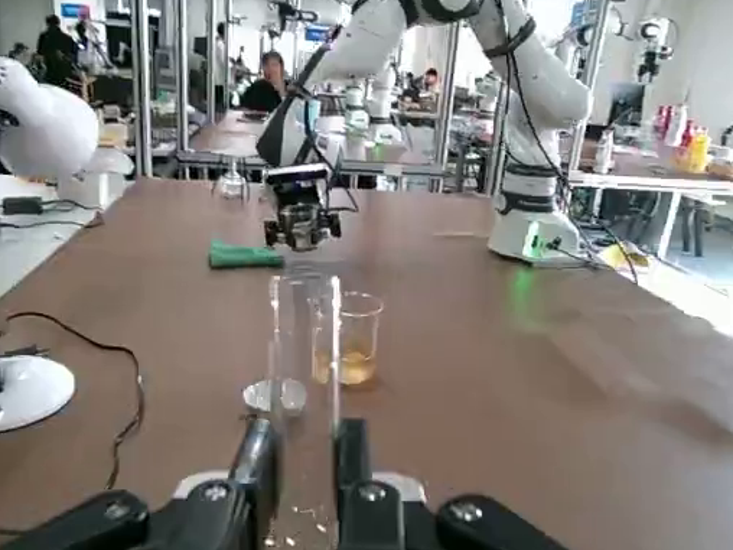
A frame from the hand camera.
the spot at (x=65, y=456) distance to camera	20.8 inches
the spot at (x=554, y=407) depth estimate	27.5 inches
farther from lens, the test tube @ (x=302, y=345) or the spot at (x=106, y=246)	The spot at (x=106, y=246)
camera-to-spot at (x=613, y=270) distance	49.6 inches
